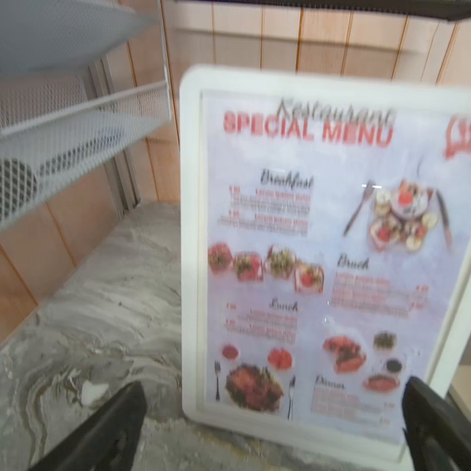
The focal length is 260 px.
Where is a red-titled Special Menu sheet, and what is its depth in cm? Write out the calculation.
Pixel: (331, 243)
Endpoints: (319, 426), (357, 104)
Apparent span = sqrt((357 - 319)^2 + (426 - 104)^2) = 324 px
Physical span ≈ 18.2 cm
Depth = focal length * physical span / apparent span = 260 * 18.2 / 324 = 14.6 cm
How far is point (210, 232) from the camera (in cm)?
15.1
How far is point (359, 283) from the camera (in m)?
0.144
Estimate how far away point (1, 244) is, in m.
0.288
